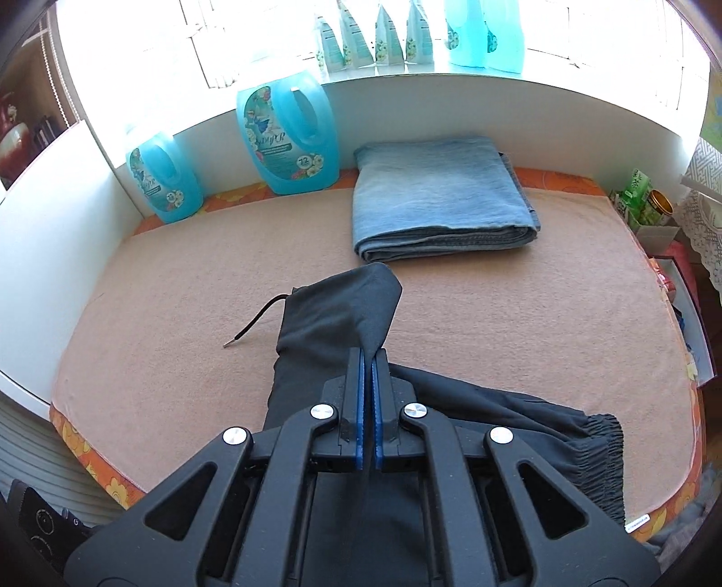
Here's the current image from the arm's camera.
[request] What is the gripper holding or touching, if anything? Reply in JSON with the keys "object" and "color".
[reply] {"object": "garment", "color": "dark gray"}
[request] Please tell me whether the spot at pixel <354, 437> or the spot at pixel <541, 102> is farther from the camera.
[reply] The spot at pixel <541, 102>
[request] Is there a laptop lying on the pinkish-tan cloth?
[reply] No, there is no laptop on the cloth.
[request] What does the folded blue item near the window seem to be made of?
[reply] It seems to be made of denim.
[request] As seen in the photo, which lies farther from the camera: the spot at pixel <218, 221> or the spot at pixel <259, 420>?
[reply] The spot at pixel <218, 221>
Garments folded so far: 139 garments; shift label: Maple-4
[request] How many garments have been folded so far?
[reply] So far, 139 garments have been folded.
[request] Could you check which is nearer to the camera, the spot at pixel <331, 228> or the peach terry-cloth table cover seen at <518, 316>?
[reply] The peach terry-cloth table cover seen at <518, 316>
